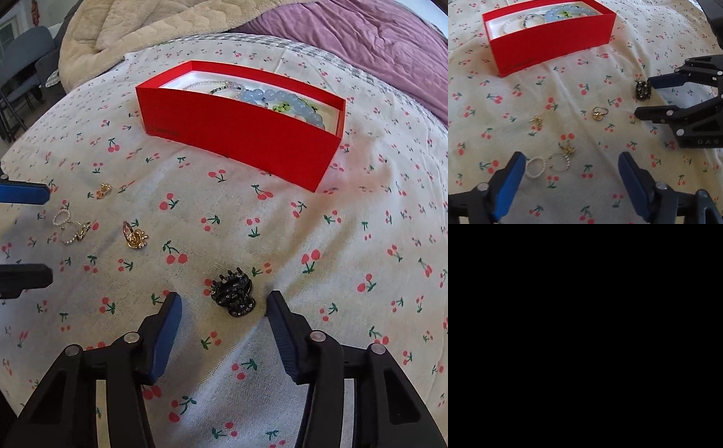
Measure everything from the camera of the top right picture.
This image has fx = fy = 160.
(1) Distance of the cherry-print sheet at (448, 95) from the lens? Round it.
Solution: About 14 centimetres from the camera.
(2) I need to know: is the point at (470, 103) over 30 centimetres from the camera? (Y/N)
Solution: N
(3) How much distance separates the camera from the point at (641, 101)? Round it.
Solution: 19 centimetres or so.
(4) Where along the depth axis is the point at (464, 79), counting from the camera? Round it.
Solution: Estimated at 15 centimetres.
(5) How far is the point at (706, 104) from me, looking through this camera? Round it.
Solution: 12 centimetres.
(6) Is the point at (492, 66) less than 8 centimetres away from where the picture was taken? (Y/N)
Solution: N
